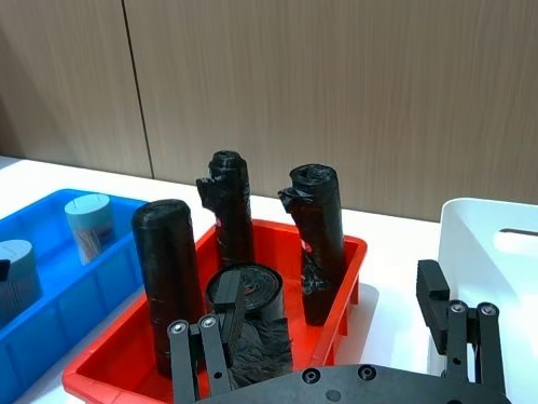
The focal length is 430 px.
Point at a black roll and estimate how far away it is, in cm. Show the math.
Pixel: (163, 228)
Edges: (146, 291), (198, 283)
Apparent span = √((198 - 146)² + (291 - 283)²) = 53 px
Actual span ≈ 4.1 cm
Depth = focal length × actual span / apparent span = 430 × 4.1 / 53 = 33.3 cm
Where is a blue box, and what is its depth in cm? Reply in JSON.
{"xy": [16, 352], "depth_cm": 34.8}
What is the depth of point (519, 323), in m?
0.428
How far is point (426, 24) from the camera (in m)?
0.524
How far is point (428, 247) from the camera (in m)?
0.557
